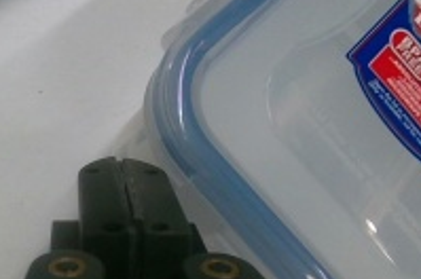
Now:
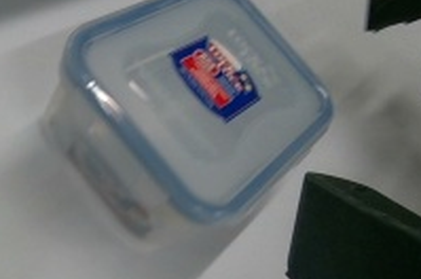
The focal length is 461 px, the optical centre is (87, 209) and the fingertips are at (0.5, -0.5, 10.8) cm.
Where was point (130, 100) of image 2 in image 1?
[290, 188]
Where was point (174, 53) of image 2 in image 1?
[356, 50]
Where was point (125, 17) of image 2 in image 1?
out of view
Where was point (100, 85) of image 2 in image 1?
[232, 164]
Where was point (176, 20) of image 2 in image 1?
out of view
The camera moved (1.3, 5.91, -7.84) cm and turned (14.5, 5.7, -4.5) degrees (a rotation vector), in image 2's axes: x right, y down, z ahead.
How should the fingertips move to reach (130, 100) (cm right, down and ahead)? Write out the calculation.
Same point in image 1: (290, 188)
Lens distortion: small
Corrected for the turn = (290, 188) rotated by (-14.5, -5.7, 4.5) degrees = (238, 319)
Parallax in y = 319 − 100 = 219 px
Pixels from centre = 319 − 209 = 110 px
Depth = (focal length × move down − pixels from centre × move ahead) ÷ parallax = (461 × 5.91 − 110 × (-7.84)) ÷ 219 = (2724.51 − (-862.4)) ÷ 219 = 3586.91 ÷ 219 = 16.4 cm
Right of the camera = (x − centre x) × depth ÷ focal length = (130 − 87) × 16.4 ÷ 461 = 1.5 cm
Down from the camera = (y − centre y) × depth ÷ focal length = (100 − 209) × 16.4 ÷ 461 = -3.9 cm
Offset = (right, down, depth) − fingertips = (1.5, -3.9, 16.4) − (0.5, -0.5, 10.8) = (1.0, -3.4, 5.6) cm
Between the fingers? no
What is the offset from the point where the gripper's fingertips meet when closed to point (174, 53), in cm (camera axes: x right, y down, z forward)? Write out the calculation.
Same point in image 1: (356, 50)
Lens distortion: small
Corrected for the turn = (356, 50) rotated by (-14.5, -5.7, 4.5) degrees = (293, 195)
Parallax in y = 195 − 53 = 142 px
Pixels from centre = 195 − 209 = -14 px
Depth = (focal length × move down − pixels from centre × move ahead) ÷ parallax = (461 × 5.91 − (-14) × (-7.84)) ÷ 142 = (2724.51 − 109.76) ÷ 142 = 2614.75 ÷ 142 = 18.4 cm
Right of the camera = (x − centre x) × depth ÷ focal length = (174 − 87) × 18.4 ÷ 461 = 3.5 cm
Down from the camera = (y − centre y) × depth ÷ focal length = (53 − 209) × 18.4 ÷ 461 = -6.2 cm
Offset = (right, down, depth) − fingertips = (3.5, -6.2, 18.4) − (0.5, -0.5, 10.8) = (3.0, -5.7, 7.6) cm
Between the fingers? no
